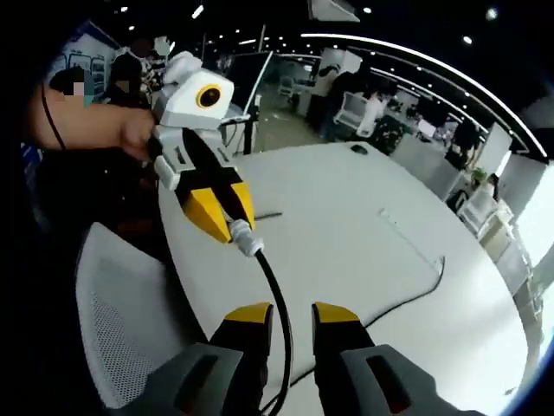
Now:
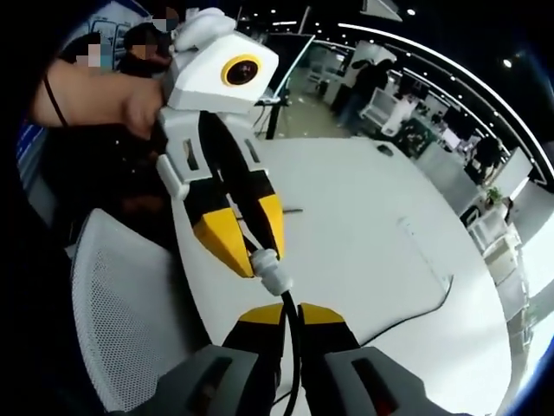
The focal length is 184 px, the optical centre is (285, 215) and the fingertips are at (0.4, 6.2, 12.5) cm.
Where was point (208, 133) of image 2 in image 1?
[189, 142]
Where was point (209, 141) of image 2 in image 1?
[191, 148]
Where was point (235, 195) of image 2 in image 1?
[214, 186]
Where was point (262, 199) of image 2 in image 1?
[233, 185]
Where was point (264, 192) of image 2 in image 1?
[235, 181]
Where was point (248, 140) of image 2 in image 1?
[219, 148]
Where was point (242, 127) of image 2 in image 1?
[214, 140]
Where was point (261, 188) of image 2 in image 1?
[232, 179]
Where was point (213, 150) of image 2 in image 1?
[194, 153]
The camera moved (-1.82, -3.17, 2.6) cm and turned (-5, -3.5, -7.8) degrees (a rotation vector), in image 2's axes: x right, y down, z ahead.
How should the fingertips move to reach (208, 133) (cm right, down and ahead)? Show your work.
Same point in image 1: (189, 142)
Lens distortion: too large to triangulate
Depth ~ 14.0 cm
Right of the camera ~ -6.8 cm
Down from the camera ~ -7.3 cm
From the fingertips = (right, down, depth) - fingertips = (-6.8, -7.3, 14.0) - (0.4, 6.2, 12.5) = (-7.2, -13.5, 1.5) cm
Is that point where the fingertips would close? no
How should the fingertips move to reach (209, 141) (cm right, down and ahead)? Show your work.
Same point in image 1: (191, 148)
Lens distortion: too large to triangulate
Depth ~ 14.3 cm
Right of the camera ~ -6.7 cm
Down from the camera ~ -6.5 cm
From the fingertips = (right, down, depth) - fingertips = (-6.7, -6.5, 14.3) - (0.4, 6.2, 12.5) = (-7.1, -12.7, 1.8) cm
Is that point where the fingertips would close? no
